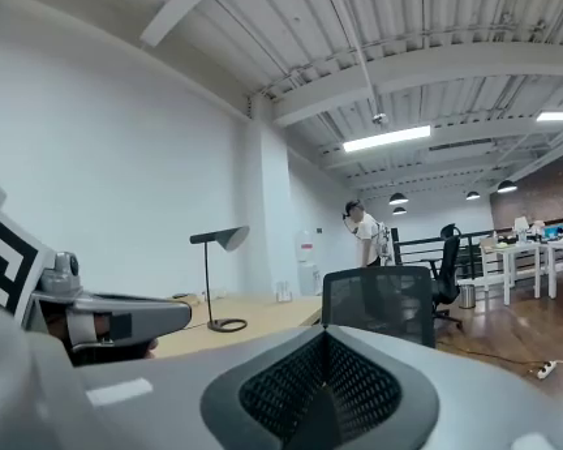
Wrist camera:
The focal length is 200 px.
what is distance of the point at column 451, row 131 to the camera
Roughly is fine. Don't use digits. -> two hundred forty-seven centimetres
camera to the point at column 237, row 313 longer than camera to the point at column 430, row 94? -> no
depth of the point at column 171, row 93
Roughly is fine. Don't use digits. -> one hundred fifty-one centimetres
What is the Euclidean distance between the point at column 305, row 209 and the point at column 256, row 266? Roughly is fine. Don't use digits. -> one hundred forty-nine centimetres
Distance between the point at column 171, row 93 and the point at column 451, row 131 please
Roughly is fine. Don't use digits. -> four hundred nine centimetres
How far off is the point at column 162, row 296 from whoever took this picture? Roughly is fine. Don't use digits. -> one hundred thirty-four centimetres
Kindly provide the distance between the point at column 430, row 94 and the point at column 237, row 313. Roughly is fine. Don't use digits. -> three hundred thirty-two centimetres
